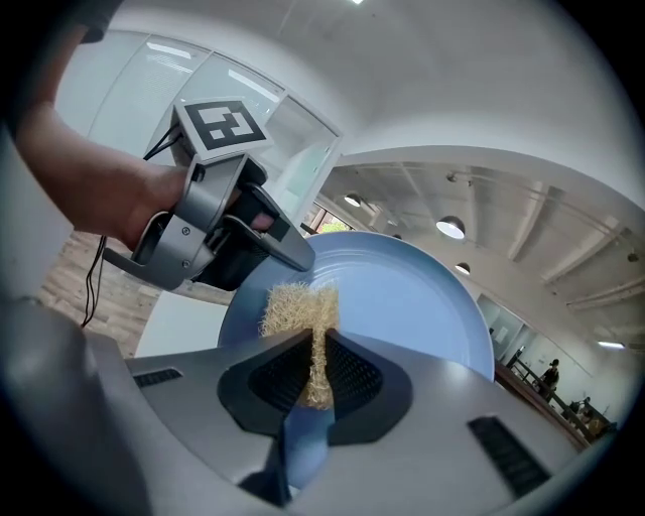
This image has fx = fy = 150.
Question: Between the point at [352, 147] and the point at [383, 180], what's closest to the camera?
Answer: point at [352, 147]

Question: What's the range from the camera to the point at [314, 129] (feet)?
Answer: 5.9

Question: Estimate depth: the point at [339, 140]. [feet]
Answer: 6.2

